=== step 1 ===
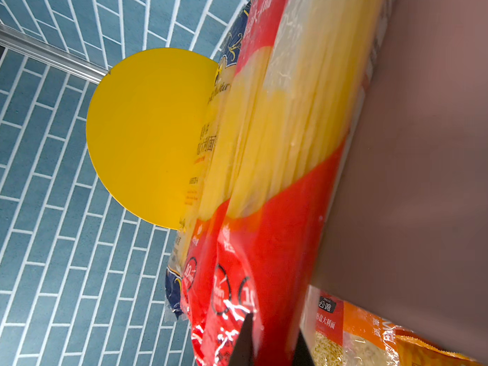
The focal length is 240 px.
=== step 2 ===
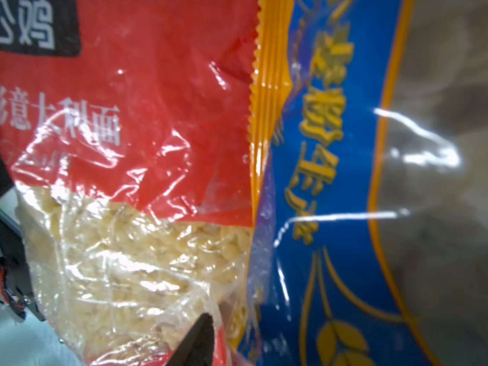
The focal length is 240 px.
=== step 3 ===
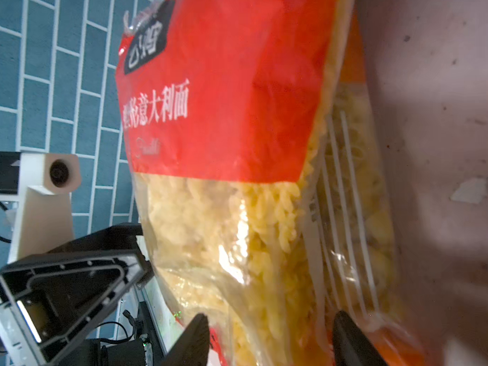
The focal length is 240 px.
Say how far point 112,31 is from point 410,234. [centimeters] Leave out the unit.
63.1
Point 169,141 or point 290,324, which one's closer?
point 290,324
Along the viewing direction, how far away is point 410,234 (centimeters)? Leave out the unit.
10.3
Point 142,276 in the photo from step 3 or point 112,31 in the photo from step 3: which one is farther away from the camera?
point 112,31 in the photo from step 3
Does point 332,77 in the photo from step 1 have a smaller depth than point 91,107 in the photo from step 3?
yep
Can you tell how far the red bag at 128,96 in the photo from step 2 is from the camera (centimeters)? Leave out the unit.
7.8
